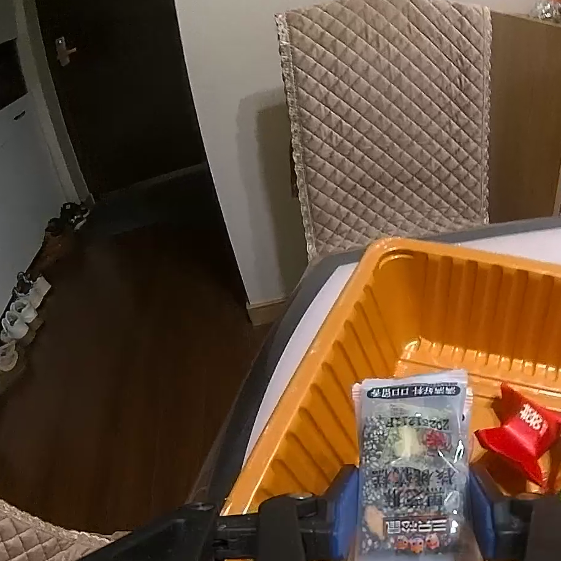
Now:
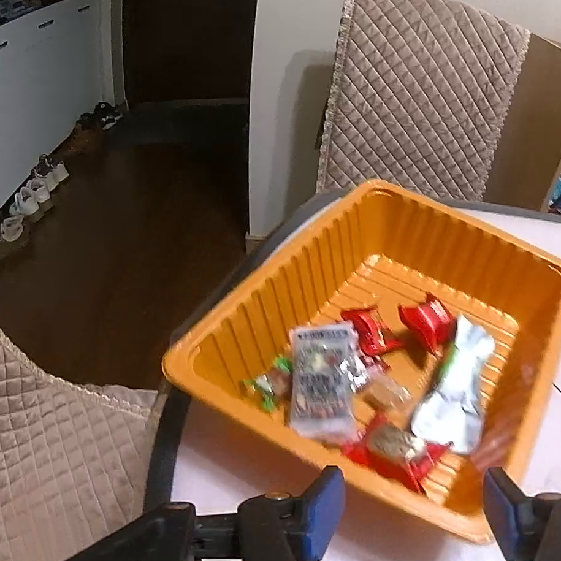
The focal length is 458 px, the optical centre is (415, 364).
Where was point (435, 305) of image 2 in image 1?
[524, 412]
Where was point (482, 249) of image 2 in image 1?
[554, 300]
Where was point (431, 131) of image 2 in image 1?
[414, 145]
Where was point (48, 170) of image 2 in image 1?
[28, 287]
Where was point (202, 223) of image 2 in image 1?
[198, 303]
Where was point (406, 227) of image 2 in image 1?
[444, 294]
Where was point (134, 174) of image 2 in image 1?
[116, 268]
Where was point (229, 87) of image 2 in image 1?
[188, 157]
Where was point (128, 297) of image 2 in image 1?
[141, 402]
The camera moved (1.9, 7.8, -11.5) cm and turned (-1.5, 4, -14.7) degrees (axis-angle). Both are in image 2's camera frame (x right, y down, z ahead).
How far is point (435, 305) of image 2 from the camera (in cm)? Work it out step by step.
Match in image 1: (524, 412)
Lens distortion: small
Corrected for the turn = (524, 412) rotated by (1.5, -4, 14.7) degrees = (477, 421)
Shift in y = 421 - 305 = 116 px
Pixels from centre = 421 - 364 = 57 px
Depth = (focal length * move down - pixels from centre * move ahead) / shift = (458 * 7.8 - 57 * (-11.5)) / 116 = (3572.4 - (-655.5)) / 116 = 4227.9 / 116 = 36.4 cm
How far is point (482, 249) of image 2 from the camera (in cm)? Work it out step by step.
Match in image 1: (554, 300)
Lens distortion: too large to triangulate
Depth by eye ~ 39.9 cm
